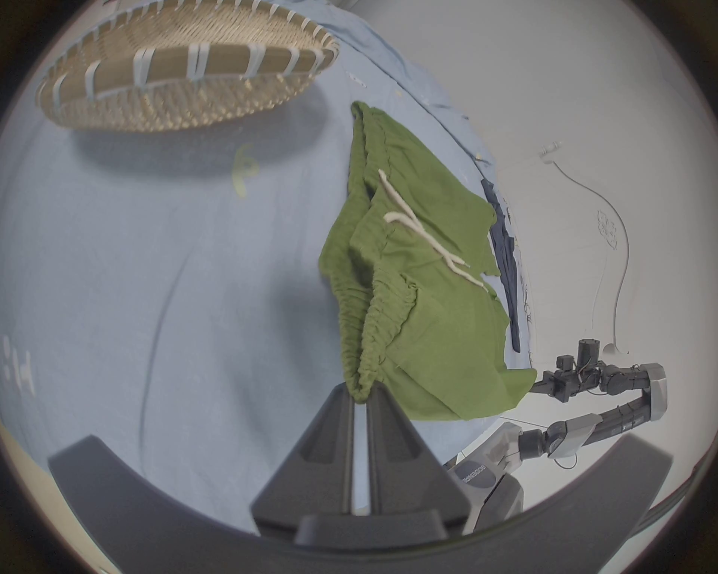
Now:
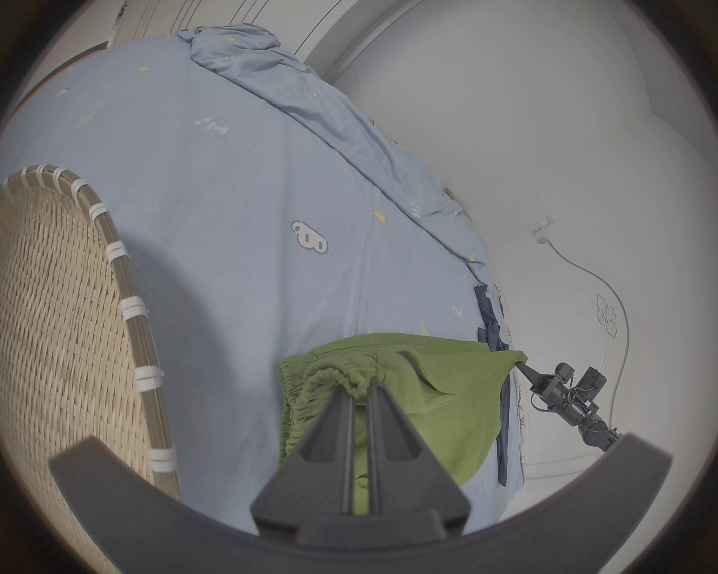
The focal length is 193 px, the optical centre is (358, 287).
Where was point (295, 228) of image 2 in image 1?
[347, 73]
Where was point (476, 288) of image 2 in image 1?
[482, 182]
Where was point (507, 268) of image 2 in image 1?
[515, 185]
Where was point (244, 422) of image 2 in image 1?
[332, 115]
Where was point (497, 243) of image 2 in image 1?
[506, 163]
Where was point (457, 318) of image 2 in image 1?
[463, 178]
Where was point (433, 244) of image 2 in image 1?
[441, 128]
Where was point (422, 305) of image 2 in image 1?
[432, 146]
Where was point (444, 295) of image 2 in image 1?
[451, 157]
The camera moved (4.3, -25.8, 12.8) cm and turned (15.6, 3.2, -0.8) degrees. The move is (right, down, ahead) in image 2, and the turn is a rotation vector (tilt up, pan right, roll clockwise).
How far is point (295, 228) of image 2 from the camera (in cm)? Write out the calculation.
Same point in image 1: (347, 73)
Lens distortion: too large to triangulate
Depth ~ 21.7 cm
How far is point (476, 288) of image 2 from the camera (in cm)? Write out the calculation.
Same point in image 1: (482, 182)
Lens distortion: too large to triangulate
Depth ~ 68.7 cm
